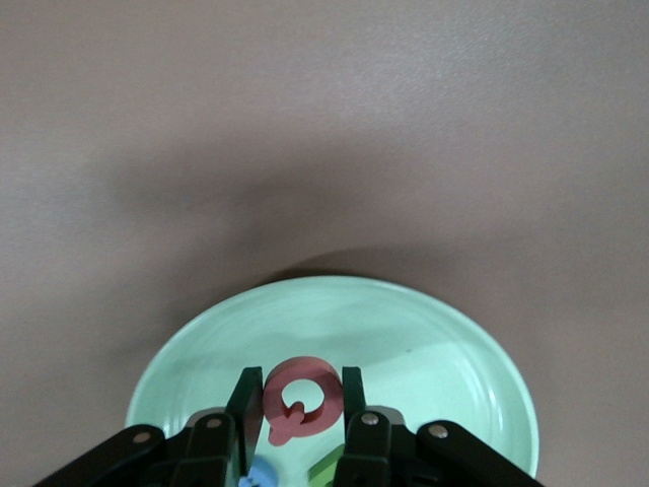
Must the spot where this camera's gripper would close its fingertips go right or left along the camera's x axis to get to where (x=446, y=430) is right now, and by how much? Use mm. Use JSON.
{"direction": "right", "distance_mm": 44}

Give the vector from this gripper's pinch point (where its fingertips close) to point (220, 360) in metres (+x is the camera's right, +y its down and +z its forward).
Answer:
(-0.043, -0.001, 0.034)

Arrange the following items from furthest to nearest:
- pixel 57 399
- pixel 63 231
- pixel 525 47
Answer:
pixel 57 399
pixel 63 231
pixel 525 47

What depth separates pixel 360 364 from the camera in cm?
19.8

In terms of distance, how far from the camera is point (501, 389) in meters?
0.185

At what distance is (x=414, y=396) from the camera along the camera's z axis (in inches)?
7.97

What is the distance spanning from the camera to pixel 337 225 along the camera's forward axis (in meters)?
0.181

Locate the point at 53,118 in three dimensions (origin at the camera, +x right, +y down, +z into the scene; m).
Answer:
(-0.120, -0.056, 0.171)

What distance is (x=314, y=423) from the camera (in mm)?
155

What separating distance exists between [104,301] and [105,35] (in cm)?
12.2

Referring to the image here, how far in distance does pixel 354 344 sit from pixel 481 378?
0.065 meters

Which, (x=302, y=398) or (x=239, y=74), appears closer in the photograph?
(x=239, y=74)

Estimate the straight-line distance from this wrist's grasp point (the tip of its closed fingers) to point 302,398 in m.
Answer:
0.040

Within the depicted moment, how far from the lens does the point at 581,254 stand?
183mm

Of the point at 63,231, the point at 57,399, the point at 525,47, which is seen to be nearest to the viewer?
the point at 525,47

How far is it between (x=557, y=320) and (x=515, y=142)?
91 millimetres

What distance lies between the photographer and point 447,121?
0.550 ft

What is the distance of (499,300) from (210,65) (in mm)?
170

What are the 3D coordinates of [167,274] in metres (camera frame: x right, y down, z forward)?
(-0.077, 0.014, 0.190)

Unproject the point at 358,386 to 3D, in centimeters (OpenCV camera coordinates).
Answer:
(1.1, 5.1, 14.2)

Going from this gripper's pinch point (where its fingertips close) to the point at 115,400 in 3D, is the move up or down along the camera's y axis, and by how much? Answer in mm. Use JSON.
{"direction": "down", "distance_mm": 24}

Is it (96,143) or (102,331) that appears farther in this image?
(102,331)

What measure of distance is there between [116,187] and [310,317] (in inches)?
4.27

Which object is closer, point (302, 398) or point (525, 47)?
point (525, 47)

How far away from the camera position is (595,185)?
0.174 metres

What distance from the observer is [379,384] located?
20.1 cm

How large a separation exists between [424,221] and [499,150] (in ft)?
0.145
